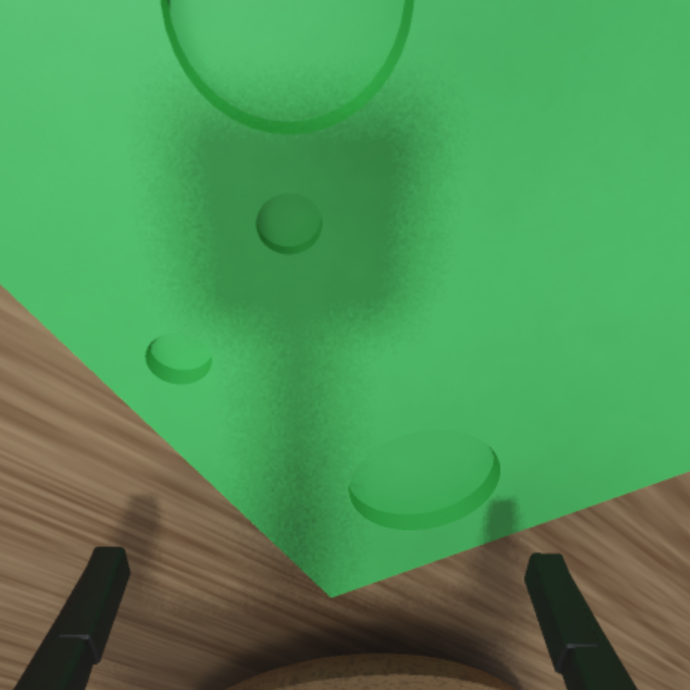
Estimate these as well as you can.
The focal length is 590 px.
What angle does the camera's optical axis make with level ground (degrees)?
53
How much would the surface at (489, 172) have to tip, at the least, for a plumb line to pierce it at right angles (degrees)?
0
